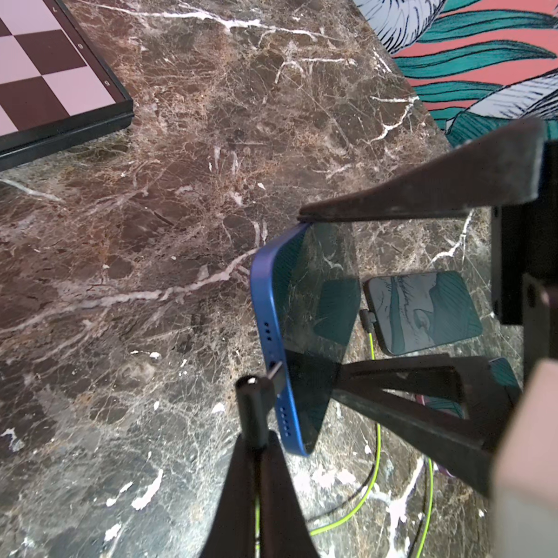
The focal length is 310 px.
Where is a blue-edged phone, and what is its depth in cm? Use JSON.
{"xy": [303, 274], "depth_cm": 11.4}
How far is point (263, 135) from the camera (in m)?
0.316
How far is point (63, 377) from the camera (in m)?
0.182
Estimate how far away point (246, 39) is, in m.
0.356
